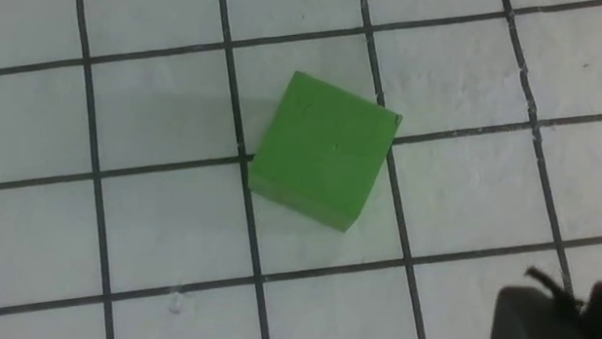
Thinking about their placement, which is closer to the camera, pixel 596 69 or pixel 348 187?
pixel 348 187

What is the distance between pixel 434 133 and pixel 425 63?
25 mm

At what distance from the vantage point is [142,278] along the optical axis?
27.6 centimetres

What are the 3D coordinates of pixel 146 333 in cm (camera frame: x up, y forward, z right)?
(-5.1, 27.3, -4.8)

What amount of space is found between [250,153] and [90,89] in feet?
0.191

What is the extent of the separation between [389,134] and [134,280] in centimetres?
9.2

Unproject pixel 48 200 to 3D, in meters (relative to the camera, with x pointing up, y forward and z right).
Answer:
(-0.010, 0.279, -0.081)

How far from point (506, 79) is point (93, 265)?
0.494ft

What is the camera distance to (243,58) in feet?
0.972

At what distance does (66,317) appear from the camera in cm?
27.1

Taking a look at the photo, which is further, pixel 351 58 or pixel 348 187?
pixel 351 58

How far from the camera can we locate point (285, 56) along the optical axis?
11.73 inches

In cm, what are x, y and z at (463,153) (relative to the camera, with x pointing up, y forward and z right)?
(0.5, 29.6, 5.3)

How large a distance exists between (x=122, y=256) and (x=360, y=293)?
76 millimetres

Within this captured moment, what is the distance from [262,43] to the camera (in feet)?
0.978

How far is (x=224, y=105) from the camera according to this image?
0.957 ft

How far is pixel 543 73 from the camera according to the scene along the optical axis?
306 mm

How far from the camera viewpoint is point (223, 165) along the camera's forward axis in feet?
0.942

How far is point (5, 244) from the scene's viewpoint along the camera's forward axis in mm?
274

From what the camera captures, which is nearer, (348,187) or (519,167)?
(348,187)

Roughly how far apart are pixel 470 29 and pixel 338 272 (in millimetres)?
96
